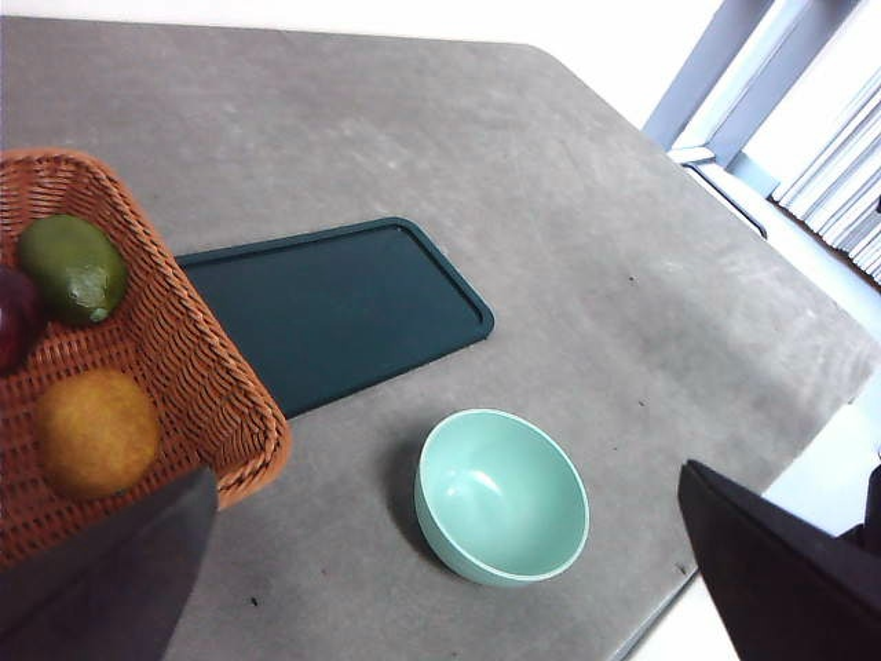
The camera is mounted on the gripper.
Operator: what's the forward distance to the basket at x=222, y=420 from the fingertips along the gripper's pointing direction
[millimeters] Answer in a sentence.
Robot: The fingertips would draw level with the basket at x=222, y=420 after a forward move of 229 millimeters.
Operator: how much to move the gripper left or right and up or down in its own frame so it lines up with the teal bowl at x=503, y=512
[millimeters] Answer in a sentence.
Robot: The in-plane displacement from the gripper axis to the teal bowl at x=503, y=512 amounts to 36 millimeters to the right and 208 millimeters down.
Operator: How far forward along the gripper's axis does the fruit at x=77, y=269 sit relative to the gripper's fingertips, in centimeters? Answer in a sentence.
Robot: Along where the gripper points, the separation between its tips and the fruit at x=77, y=269 is 26.5 centimeters.
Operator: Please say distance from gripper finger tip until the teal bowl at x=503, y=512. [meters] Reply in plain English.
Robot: Straight-line range from the fingertips to the teal bowl at x=503, y=512: 0.342 meters.
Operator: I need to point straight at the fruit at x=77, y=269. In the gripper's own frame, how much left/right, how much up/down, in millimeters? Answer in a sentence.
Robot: The alignment correction needed for the fruit at x=77, y=269 in the gripper's frame is 227 millimeters to the left and 27 millimeters down.
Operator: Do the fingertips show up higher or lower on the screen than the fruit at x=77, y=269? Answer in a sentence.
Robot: In the picture, the fingertips appear lower than the fruit at x=77, y=269.
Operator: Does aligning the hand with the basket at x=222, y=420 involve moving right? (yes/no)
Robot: no
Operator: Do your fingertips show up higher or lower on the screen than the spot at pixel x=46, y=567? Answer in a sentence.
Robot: The fingertips are higher in the image.
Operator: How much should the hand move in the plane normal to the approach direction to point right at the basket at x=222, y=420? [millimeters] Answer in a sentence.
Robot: In the end effector's frame, pointing the fingers straight at the basket at x=222, y=420 calls for a shift of 139 millimeters to the left and 112 millimeters down.
